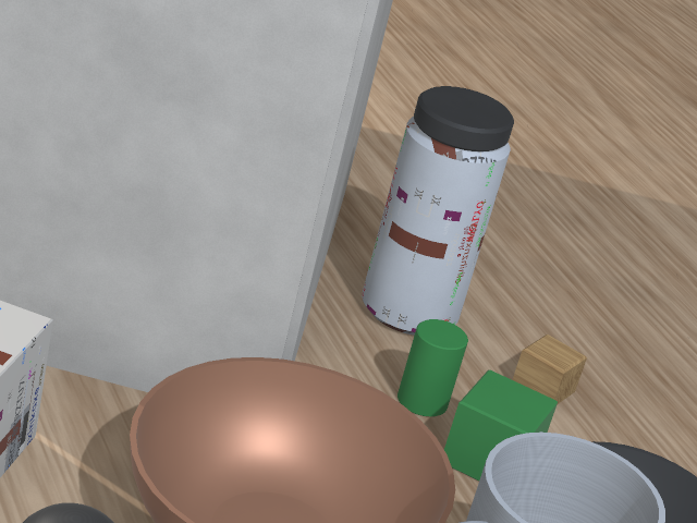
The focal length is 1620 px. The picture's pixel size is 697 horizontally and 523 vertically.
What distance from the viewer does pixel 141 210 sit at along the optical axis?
0.841 metres

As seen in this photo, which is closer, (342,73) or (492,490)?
(492,490)

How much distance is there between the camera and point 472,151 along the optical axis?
0.943 metres

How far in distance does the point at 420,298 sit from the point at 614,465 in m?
0.243

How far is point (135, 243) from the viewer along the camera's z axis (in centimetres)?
85.1

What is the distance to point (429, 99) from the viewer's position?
95.5 cm

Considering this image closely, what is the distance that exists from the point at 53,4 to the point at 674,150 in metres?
0.687

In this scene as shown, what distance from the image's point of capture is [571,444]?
0.774 meters

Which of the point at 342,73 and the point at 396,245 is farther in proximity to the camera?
the point at 396,245

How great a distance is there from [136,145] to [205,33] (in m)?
0.073

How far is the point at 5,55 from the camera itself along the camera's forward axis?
80.8cm

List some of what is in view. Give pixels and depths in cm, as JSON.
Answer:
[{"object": "jar", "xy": [438, 207], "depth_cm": 95.6}, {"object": "cylinder", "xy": [432, 367], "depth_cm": 91.7}, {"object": "block", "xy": [550, 368], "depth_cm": 96.0}]

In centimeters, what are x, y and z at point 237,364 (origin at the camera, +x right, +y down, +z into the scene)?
(-5.7, 5.4, 84.4)

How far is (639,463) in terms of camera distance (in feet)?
2.943

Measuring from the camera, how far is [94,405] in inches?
34.42

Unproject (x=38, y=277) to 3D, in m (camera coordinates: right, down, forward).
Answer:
(-0.166, 0.008, 0.869)

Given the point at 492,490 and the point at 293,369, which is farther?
the point at 293,369

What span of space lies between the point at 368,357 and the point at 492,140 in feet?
0.493
